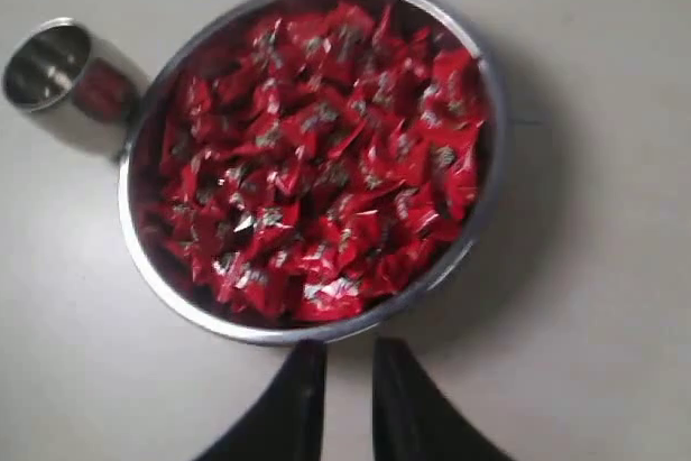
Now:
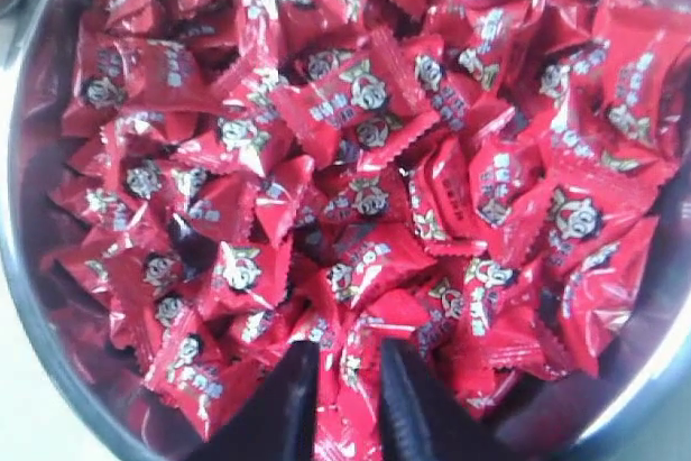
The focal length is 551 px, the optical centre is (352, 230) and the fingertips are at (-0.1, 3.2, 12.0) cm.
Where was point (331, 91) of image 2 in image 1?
[309, 116]
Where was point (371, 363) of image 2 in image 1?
[354, 234]
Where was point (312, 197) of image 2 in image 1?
[306, 171]
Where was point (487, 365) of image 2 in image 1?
[412, 234]
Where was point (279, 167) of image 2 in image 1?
[286, 159]
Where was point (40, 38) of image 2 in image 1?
[140, 138]
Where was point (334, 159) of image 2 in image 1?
[316, 155]
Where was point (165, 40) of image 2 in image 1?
[217, 115]
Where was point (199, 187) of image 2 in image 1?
[243, 174]
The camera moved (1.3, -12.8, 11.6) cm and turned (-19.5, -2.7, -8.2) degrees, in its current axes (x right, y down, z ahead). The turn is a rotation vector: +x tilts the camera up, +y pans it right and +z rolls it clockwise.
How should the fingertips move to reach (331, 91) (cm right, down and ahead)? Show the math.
Match in image 1: (309, 116)
Lens distortion: small
With the camera's turn undone = (309, 116) rotated by (19.5, 2.7, 8.2) degrees = (365, -107)
Disparity in y = -107 - 91 = -198 px
Pixels from centre = -107 - 230 = -337 px
Depth = (focal length * move down - pixels from centre * move ahead) / disparity = (551 * (-12.8) - (-337) * 11.6) / (-198) = (-7052.8 - (-3909.2)) / (-198) = -3143.6 / (-198) = 15.9 cm
Right of the camera = (x - centre x) * depth / focal length = (331 - 352) * 15.9 / 551 = -0.6 cm
Down from the camera = (y - centre y) * depth / focal length = (91 - 230) * 15.9 / 551 = -4.0 cm
From the fingertips = (right, down, depth) - fingertips = (-0.6, -4.0, 15.9) - (-0.1, 3.2, 12.0) = (-0.5, -7.2, 3.9) cm
Would closing now pinch that exact spot? no
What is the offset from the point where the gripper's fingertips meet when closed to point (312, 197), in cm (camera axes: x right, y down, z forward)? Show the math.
Match in image 1: (306, 171)
Lens distortion: small
With the camera's turn undone = (306, 171) rotated by (19.5, 2.7, 8.2) degrees = (353, -38)
Disparity in y = -38 - 197 = -235 px
Pixels from centre = -38 - 230 = -268 px
Depth = (focal length * move down - pixels from centre * move ahead) / disparity = (551 * (-12.8) - (-268) * 11.6) / (-235) = (-7052.8 - (-3108.8)) / (-235) = -3944 / (-235) = 16.8 cm
Right of the camera = (x - centre x) * depth / focal length = (312 - 352) * 16.8 / 551 = -1.2 cm
Down from the camera = (y - centre y) * depth / focal length = (197 - 230) * 16.8 / 551 = -1.0 cm
From the fingertips = (right, down, depth) - fingertips = (-1.2, -1.0, 16.8) - (-0.1, 3.2, 12.0) = (-1.1, -4.2, 4.8) cm
Would closing now pinch that exact spot? no
